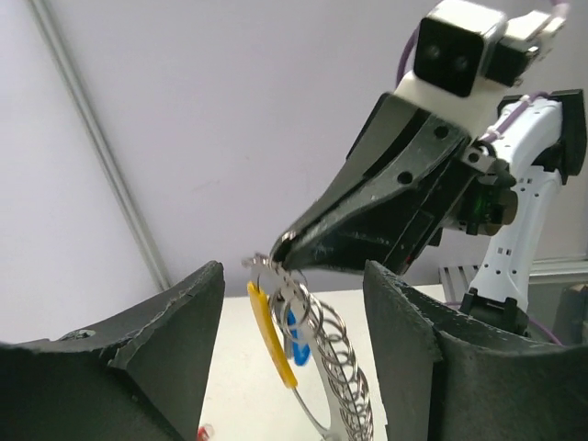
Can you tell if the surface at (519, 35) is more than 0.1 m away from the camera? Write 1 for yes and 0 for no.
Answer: 1
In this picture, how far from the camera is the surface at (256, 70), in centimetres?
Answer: 67.8 cm
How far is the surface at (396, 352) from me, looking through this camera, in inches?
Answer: 3.8 in
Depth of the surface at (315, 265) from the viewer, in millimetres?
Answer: 189 mm
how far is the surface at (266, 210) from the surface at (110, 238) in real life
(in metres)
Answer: 0.385 m
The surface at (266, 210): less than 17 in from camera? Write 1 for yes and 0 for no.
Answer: 0
